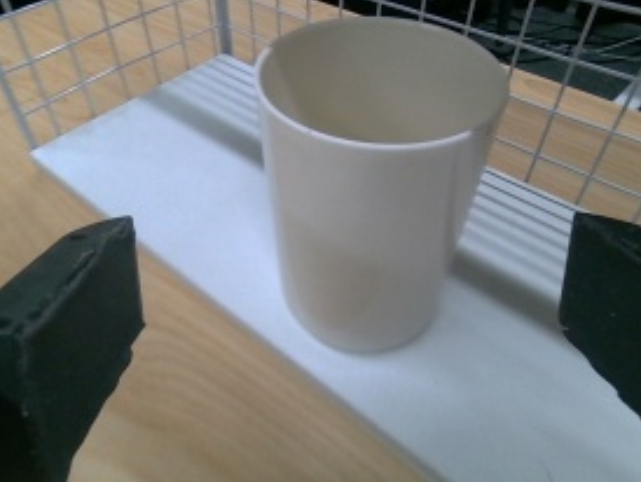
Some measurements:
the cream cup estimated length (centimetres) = 11
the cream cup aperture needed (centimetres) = 6
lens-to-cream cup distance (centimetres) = 13
